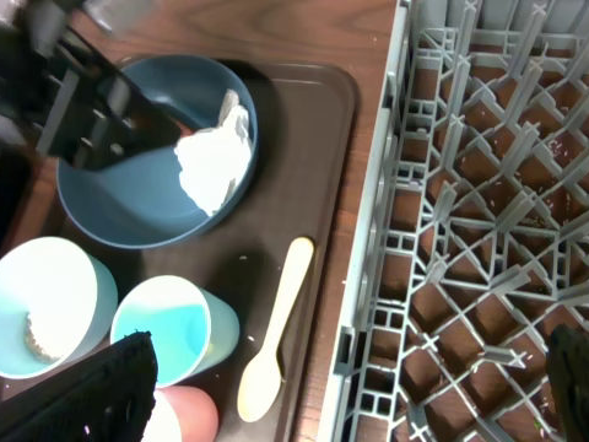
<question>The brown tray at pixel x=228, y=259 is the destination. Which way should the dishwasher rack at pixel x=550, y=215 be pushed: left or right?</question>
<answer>left</answer>
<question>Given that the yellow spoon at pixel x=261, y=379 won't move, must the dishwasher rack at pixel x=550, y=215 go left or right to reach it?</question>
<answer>left</answer>
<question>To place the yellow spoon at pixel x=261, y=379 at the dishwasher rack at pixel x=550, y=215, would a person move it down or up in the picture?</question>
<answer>up</answer>
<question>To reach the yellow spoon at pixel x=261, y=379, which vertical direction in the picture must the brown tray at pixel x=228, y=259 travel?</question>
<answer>down</answer>
